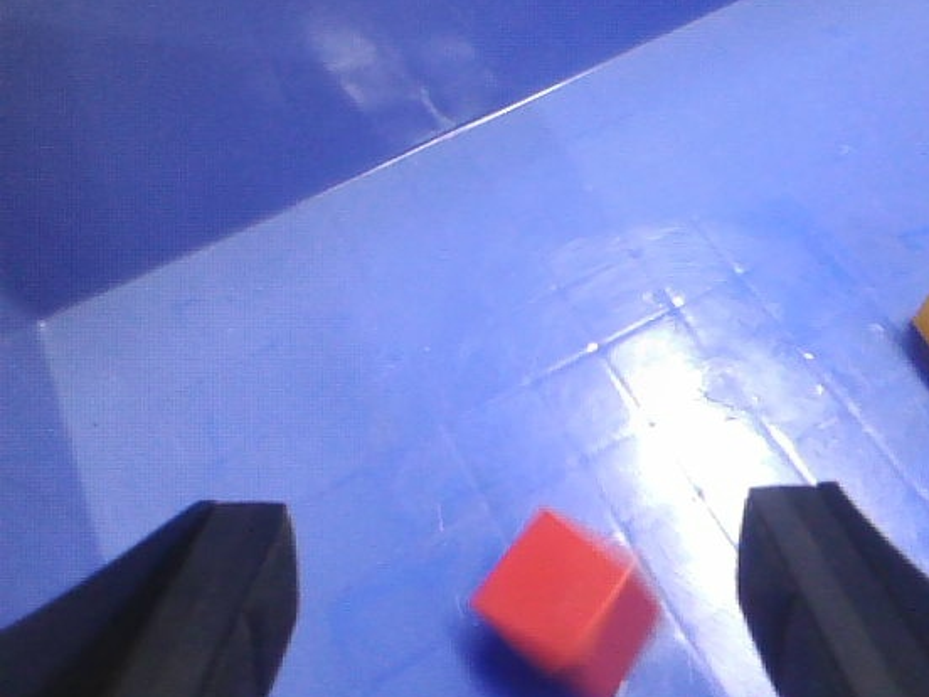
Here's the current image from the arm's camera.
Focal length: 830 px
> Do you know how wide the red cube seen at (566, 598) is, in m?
0.036 meters
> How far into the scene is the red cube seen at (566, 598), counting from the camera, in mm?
220 millimeters
